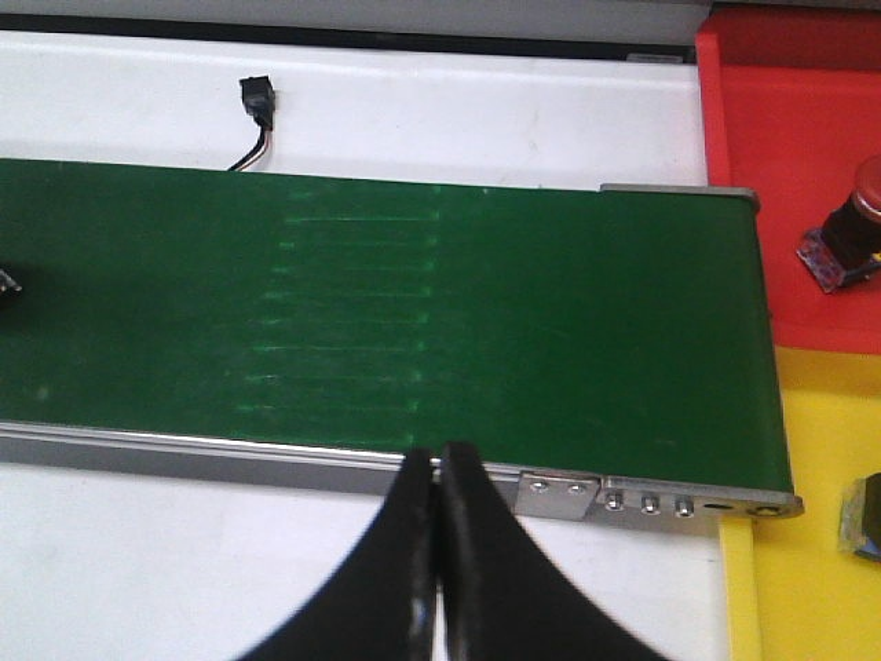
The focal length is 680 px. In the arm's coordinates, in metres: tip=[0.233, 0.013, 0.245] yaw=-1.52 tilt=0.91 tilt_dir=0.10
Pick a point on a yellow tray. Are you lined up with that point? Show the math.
Yellow tray: pixel (803, 598)
Spot straight below the gripper: (482, 627)
Gap right in the image ≈ 0.147 m
Gap up in the image ≈ 0.018 m
Image right, in the arm's axes = (cos(yaw), sin(yaw)) = (cos(-1.52), sin(-1.52)) = (0.051, -0.999)
Image up, in the arm's axes = (-sin(yaw), cos(yaw)) = (0.999, 0.051)
Move = gap right · image right + gap up · image up = 0.147 · (0.051, -0.999) + 0.018 · (0.999, 0.051) = (0.025, -0.146) m
New position = tip + move = (0.233, 0.013) + (0.025, -0.146) = (0.258, -0.133) m
Length of the move = √(0.025² + (-0.146)²) = 0.148 m
Lined up (within 0.02 m)? 0.148 ≥ 0.02, so no
